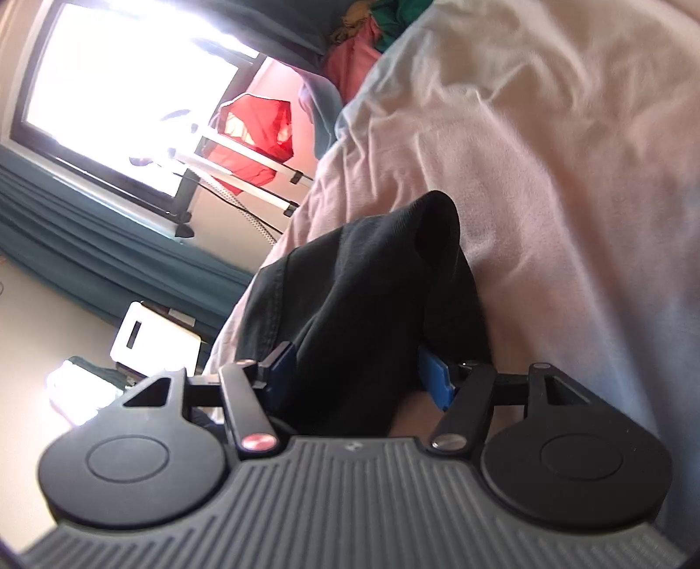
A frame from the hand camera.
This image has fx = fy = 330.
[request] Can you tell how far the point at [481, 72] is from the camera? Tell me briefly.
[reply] I'd estimate 21.2 cm.
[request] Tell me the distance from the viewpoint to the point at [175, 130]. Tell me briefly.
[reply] 93.9 cm or so.
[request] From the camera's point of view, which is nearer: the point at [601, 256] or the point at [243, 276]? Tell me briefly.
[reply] The point at [601, 256] is nearer.
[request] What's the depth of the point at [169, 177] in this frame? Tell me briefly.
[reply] Approximately 152.8 cm.
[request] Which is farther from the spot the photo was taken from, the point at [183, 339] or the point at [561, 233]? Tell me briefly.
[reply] The point at [183, 339] is further.
